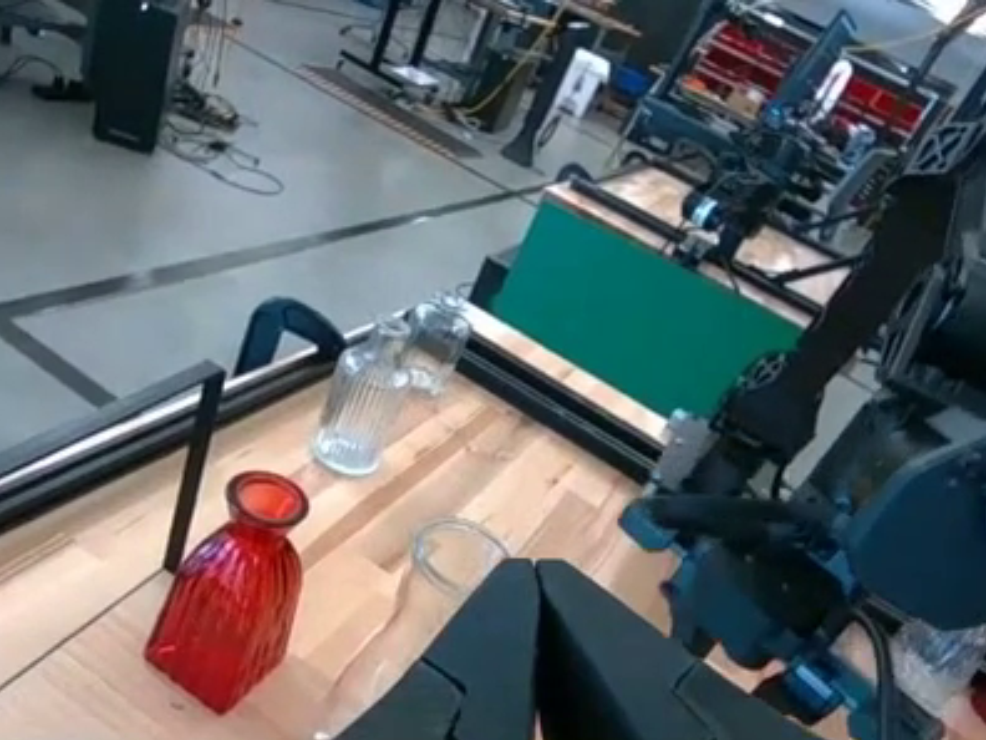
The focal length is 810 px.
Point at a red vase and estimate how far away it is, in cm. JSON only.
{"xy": [222, 631], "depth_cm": 37.6}
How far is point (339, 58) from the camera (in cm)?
559.2
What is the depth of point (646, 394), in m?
1.822
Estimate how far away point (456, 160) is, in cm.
511.7
